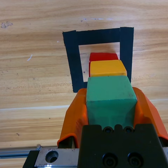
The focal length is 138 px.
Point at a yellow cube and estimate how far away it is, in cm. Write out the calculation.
Location: (107, 68)
Edges: (90, 68), (124, 67)
Size in pixels = √((124 − 90)² + (68 − 67)²) = 34 px
Physical size ≈ 3.8 cm
Distance = focal length × physical size / size in pixels = 138 × 3.8 / 34 = 15.4 cm
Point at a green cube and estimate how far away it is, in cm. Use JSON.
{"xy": [110, 102], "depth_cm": 10.9}
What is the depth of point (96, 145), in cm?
6.9
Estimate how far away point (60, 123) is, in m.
0.28
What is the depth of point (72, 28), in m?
0.20
